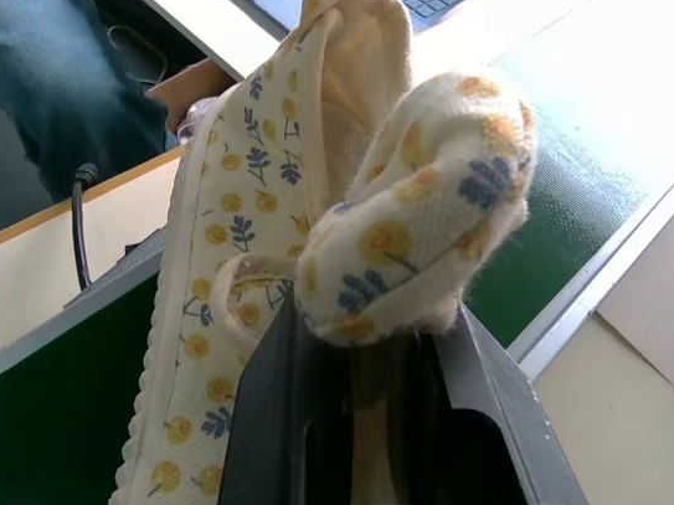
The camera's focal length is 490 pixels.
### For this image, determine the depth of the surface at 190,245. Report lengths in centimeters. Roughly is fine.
12

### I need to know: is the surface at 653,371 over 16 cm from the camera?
Yep

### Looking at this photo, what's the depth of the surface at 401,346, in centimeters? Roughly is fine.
7

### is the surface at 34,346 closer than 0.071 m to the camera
Nope

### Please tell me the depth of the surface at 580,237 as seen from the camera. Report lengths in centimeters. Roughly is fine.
15

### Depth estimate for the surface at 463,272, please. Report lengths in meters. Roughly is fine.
0.06

